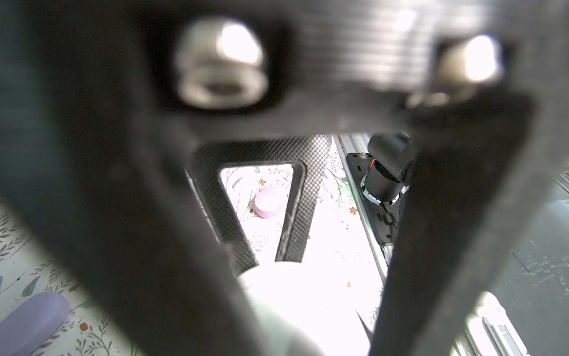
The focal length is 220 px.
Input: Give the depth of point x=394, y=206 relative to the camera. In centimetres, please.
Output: Depth: 39.5 centimetres.
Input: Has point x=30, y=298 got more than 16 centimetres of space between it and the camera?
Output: Yes.
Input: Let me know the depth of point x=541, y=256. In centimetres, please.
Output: Estimated at 38.3 centimetres.
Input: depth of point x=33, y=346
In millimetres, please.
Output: Its depth is about 228 millimetres.
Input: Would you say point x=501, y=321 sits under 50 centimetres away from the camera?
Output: Yes.
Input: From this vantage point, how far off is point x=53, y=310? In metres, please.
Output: Point x=53, y=310 sits about 0.248 metres away.
